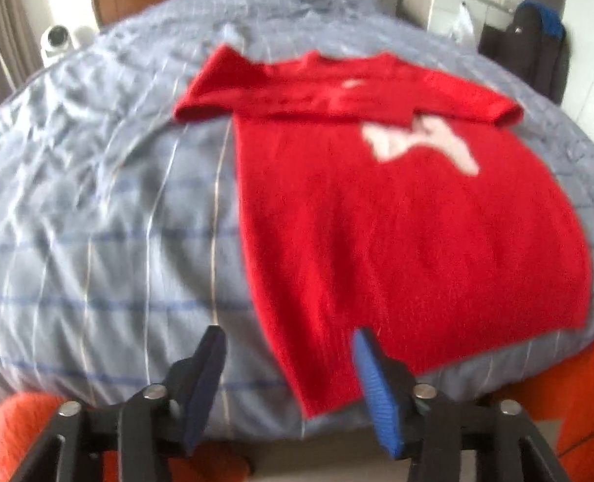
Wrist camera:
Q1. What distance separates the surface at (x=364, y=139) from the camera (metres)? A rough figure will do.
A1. It's about 0.25 m away.

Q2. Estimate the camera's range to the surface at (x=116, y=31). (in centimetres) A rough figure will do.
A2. Maybe 96 cm.

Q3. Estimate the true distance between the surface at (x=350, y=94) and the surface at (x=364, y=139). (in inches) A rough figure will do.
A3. About 3 in apart.

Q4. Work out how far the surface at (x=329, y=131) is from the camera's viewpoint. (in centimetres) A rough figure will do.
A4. Maybe 26 cm.

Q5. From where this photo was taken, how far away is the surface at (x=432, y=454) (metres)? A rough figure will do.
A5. Estimated at 0.05 m.

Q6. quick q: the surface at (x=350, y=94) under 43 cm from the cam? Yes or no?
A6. yes

